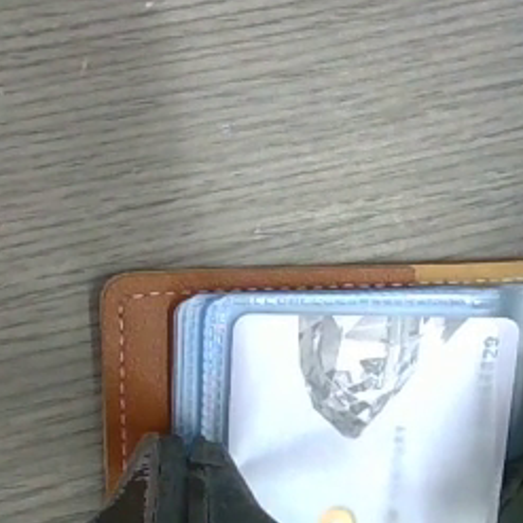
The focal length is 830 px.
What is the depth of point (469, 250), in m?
0.159
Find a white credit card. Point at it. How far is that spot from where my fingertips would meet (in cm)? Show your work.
Where the fingertips would meet: pixel (186, 464), depth ≈ 14.9 cm
White credit card: pixel (365, 420), depth ≈ 15.3 cm
Ahead = object depth − fingertip depth = 15.3 − 14.9 = 0.4 cm
Right of the fingertips ≈ 3.3 cm
Down from the fingertips ≈ -0.8 cm
Distance = √(ahead² + right² + down²) = √(0.4² + 3.3² + (-0.8)²) = 3.4 cm
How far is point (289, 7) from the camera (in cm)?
14.1
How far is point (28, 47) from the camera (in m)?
0.135
